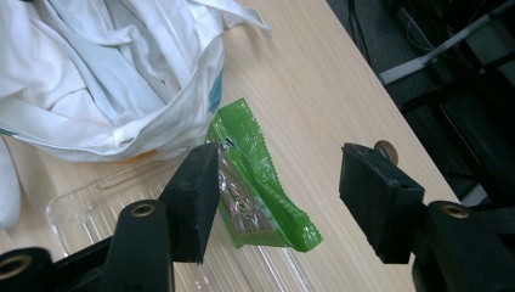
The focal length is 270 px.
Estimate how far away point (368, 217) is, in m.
0.083
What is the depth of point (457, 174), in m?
1.314
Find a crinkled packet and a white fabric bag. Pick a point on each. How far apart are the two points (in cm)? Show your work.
Crinkled packet: pixel (265, 222), depth ≈ 19.3 cm
White fabric bag: pixel (112, 65), depth ≈ 29.7 cm
Gap across the image ≈ 22.4 cm
Depth gap = 29.7 - 19.3 = 10.4 cm
Straight-line distance = sqrt(gap across the image^2 + depth gap^2) = sqrt(22.4^2 + 10.4^2) = 24.7 cm
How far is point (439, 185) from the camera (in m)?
0.436
